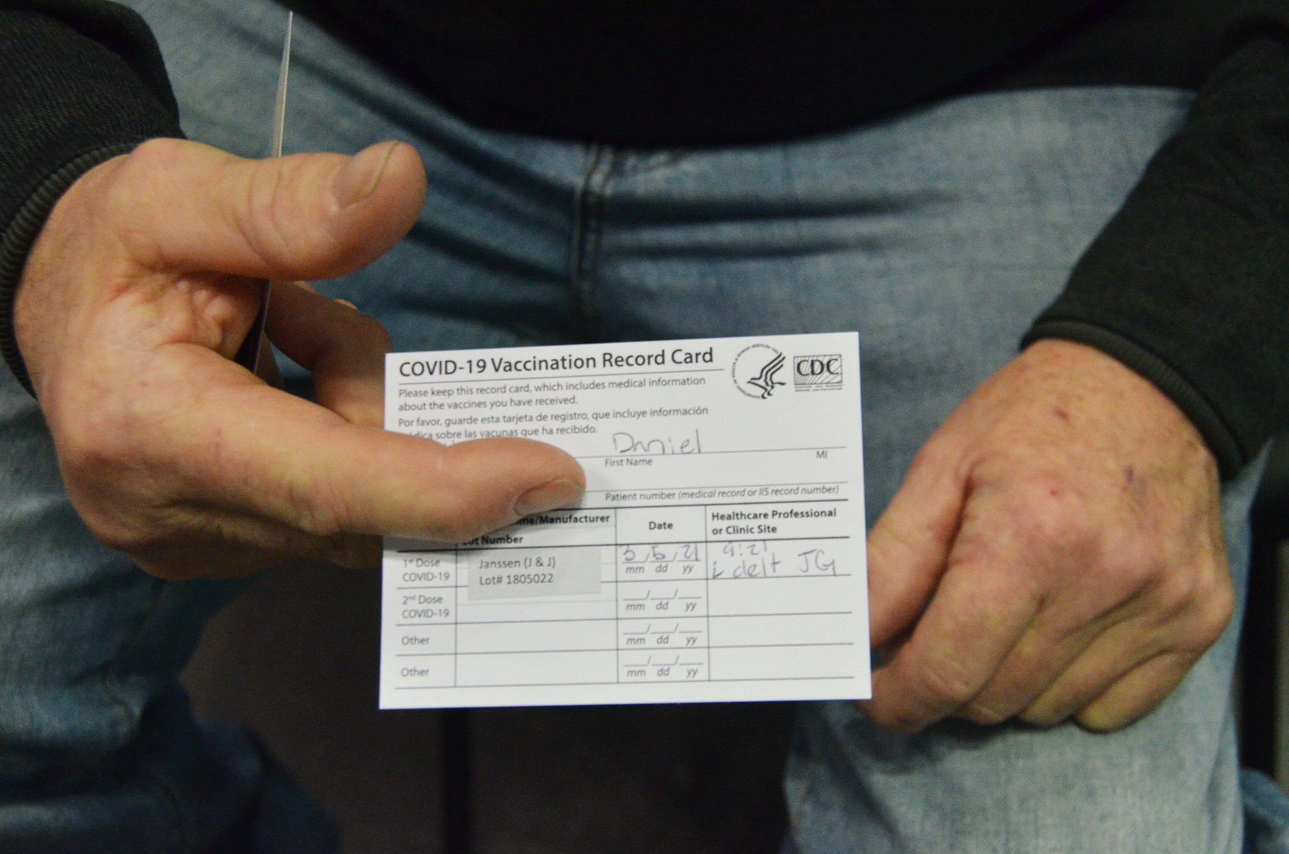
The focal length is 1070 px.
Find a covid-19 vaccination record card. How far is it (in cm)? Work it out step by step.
Position in the image: (647, 530)
Edge pixels: (385, 580), (860, 484)
Size in pixels = √((860 - 385)² + (580 - 484)²) = 485 px
Actual size ≈ 10.3 cm
Depth = focal length × actual size / size in pixels = 1070 × 10.3 / 485 = 22.7 cm
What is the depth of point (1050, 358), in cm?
27.3
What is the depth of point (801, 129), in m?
0.333
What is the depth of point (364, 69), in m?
0.324
